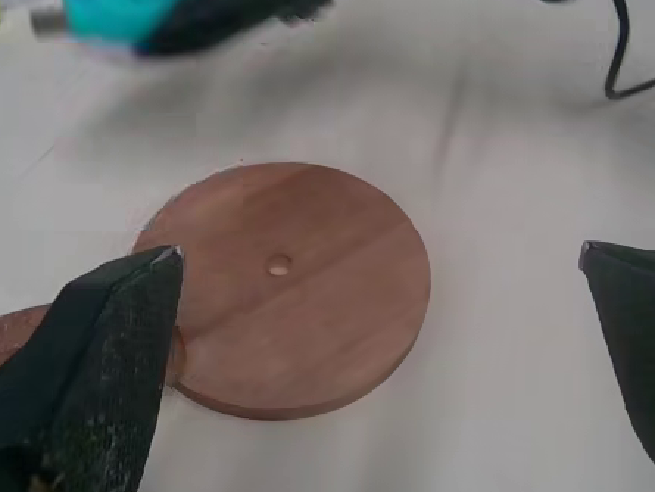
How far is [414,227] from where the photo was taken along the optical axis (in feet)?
0.885

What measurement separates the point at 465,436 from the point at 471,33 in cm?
28.0

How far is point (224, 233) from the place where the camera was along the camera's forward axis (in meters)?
0.268

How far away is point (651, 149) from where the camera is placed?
12.84 inches

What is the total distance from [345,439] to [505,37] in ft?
0.972

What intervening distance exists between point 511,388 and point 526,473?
3.4 cm

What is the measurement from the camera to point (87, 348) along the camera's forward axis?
0.218 ft

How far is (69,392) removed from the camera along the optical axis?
0.205ft

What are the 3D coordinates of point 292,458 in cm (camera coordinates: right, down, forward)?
(-1.3, 7.9, 22.2)

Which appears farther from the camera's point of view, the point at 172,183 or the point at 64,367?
the point at 172,183

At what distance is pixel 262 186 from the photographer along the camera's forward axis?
286 millimetres

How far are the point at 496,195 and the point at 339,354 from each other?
0.421ft

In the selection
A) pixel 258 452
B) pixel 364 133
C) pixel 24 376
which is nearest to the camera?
pixel 24 376

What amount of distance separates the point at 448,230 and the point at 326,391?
10.7cm

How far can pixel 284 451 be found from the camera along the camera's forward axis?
0.223 m

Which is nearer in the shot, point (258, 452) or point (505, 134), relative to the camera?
point (258, 452)

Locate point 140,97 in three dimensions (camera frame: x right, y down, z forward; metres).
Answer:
(-0.113, -0.090, 0.348)

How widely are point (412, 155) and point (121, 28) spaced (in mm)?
160

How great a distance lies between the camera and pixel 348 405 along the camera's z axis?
0.235 meters

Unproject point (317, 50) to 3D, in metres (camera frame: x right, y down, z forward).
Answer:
(-0.007, -0.129, 0.377)

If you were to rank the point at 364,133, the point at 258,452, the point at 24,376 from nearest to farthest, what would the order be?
the point at 24,376 → the point at 258,452 → the point at 364,133

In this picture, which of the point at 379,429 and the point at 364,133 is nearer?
the point at 379,429

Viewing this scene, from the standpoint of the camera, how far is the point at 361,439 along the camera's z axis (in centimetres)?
22.6
